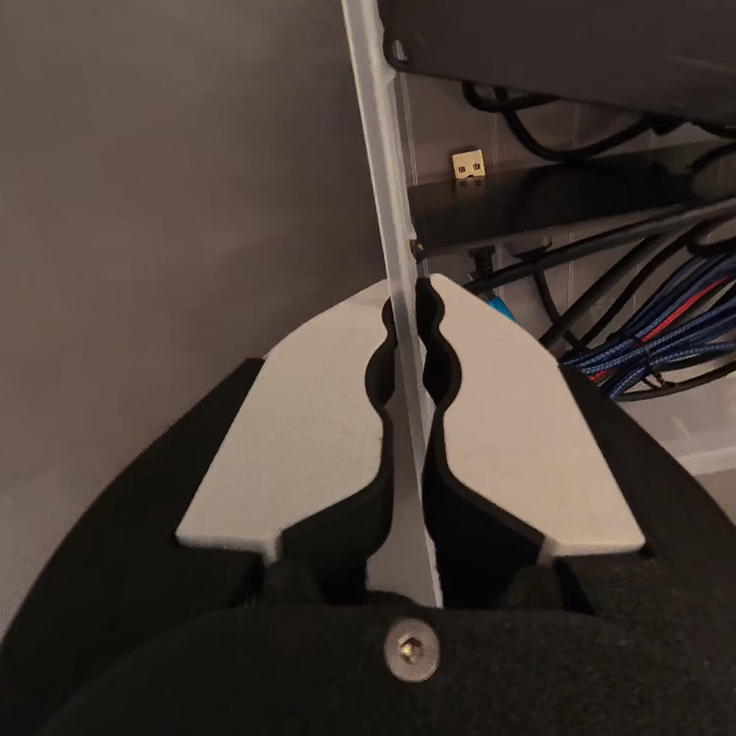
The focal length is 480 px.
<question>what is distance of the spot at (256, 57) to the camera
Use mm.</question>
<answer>Roughly 166 mm.</answer>
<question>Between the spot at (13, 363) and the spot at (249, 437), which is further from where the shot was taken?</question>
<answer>My answer is the spot at (13, 363).</answer>
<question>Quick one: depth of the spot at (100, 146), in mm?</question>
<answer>Its depth is about 182 mm.</answer>
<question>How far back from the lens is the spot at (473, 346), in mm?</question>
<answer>98 mm.</answer>
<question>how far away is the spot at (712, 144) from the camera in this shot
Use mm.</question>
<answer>145 mm from the camera.</answer>
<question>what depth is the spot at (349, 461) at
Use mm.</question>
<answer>Close to 77 mm.</answer>
